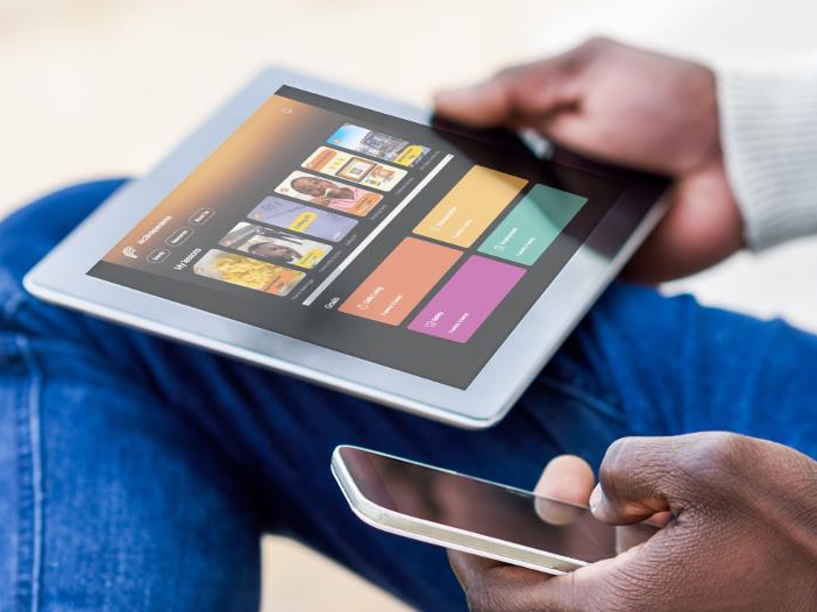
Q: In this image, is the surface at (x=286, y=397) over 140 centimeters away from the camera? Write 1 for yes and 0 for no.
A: 0
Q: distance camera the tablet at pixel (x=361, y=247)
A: 70.4 centimeters.
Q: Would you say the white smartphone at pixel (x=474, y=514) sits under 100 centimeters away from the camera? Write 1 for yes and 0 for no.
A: 1
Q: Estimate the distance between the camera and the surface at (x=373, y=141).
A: 74.8 centimeters.
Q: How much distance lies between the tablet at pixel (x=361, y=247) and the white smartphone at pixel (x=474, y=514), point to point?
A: 12.6 centimeters.
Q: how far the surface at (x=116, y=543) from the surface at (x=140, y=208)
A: 12.8 centimeters.
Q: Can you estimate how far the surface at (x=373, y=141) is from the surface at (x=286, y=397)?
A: 10.8 centimeters.
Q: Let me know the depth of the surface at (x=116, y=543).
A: 68.9 centimeters.
